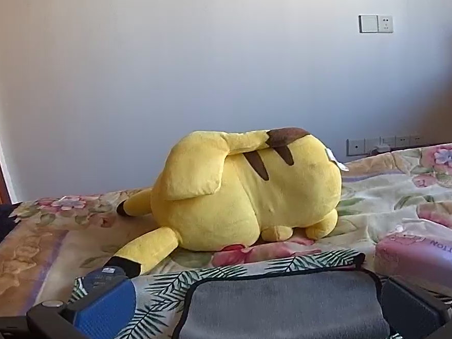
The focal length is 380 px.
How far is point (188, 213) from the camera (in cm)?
71.0
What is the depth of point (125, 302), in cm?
12.8
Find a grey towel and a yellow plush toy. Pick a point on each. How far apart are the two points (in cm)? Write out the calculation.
Grey towel: at (327, 309), depth ≈ 52.8 cm
Yellow plush toy: at (221, 190), depth ≈ 72.4 cm
Gap across the image ≈ 24.1 cm
Depth gap = 72.4 - 52.8 = 19.6 cm
Straight-line distance = √(gap across the image² + depth gap²) = √(24.1² + 19.6²) = 31.1 cm
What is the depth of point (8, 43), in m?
1.461
